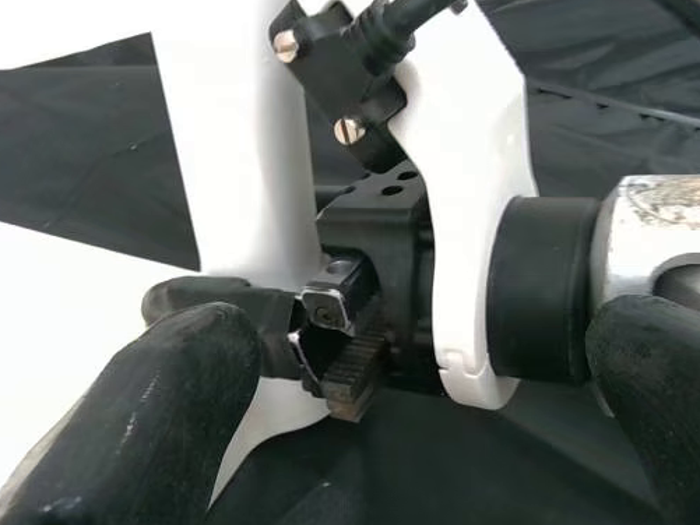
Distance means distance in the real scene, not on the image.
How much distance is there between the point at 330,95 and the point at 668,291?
0.228 feet

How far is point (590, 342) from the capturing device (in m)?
0.094

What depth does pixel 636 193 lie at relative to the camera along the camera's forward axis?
0.105 m

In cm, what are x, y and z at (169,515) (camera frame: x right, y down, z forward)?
(-2.0, 2.9, 6.5)

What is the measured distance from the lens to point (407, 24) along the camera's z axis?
8.7 centimetres

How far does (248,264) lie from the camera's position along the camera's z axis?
14.0 centimetres

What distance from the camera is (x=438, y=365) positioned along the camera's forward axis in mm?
119

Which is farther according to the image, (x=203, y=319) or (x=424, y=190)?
(x=424, y=190)

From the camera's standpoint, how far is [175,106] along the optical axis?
0.429 feet

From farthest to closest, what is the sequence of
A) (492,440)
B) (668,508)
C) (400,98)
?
(492,440), (400,98), (668,508)

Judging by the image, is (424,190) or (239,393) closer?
(239,393)

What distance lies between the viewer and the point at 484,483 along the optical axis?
155 millimetres

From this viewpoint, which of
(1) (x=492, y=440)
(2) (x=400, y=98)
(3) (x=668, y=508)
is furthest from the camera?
(1) (x=492, y=440)

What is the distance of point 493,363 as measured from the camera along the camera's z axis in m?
0.115

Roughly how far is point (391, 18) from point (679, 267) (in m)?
0.065

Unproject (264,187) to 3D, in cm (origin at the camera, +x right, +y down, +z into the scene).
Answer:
(-1.9, -1.7, 13.3)

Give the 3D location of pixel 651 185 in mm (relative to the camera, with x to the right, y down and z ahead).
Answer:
(58, -15, 106)

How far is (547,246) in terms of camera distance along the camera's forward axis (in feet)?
0.359

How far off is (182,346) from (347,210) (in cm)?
5.9

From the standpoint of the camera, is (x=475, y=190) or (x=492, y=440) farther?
(x=492, y=440)

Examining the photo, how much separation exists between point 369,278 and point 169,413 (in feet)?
0.210

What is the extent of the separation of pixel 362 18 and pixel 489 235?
0.154 ft

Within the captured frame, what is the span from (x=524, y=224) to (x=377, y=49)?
4.6 cm
